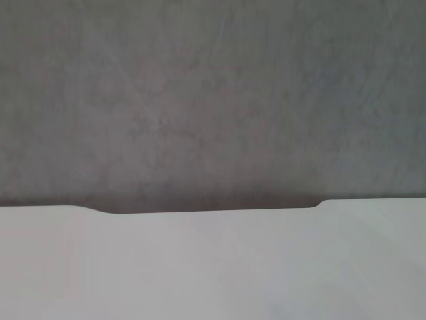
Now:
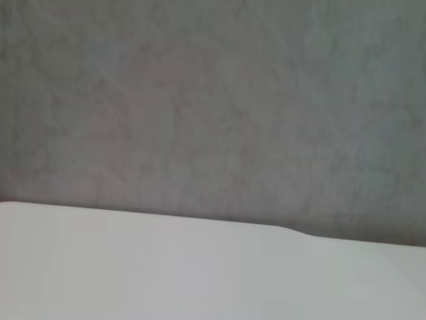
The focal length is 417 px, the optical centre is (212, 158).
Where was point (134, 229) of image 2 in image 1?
out of view
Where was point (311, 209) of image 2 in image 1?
[111, 181]
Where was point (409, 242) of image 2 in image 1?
[212, 201]
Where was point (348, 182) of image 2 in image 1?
[150, 149]
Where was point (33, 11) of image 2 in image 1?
out of view
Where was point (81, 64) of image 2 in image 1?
out of view
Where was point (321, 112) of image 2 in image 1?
[115, 71]
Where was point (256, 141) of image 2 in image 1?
[33, 107]
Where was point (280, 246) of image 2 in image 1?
[68, 235]
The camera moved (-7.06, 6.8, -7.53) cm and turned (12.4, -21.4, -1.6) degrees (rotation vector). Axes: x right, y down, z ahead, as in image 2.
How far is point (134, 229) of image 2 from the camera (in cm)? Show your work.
In image 1: out of view, so can't triangulate
Depth by eye ≈ 51.2 cm
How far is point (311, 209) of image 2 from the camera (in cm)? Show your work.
In image 1: (111, 181)
Lens distortion: small
Without the rotation = (111, 181) rotated by (-12.4, 21.4, 1.6) degrees = (267, 273)
Parallax in y = 273 - 209 = 64 px
Pixels from centre = 273 - 158 = 115 px
Depth = (focal length × move down - pixels from centre × move ahead) / parallax = (417 × 6.8 - 115 × (-7.53)) / 64 = (2835.6 - (-865.95)) / 64 = 3701.55 / 64 = 57.8 cm
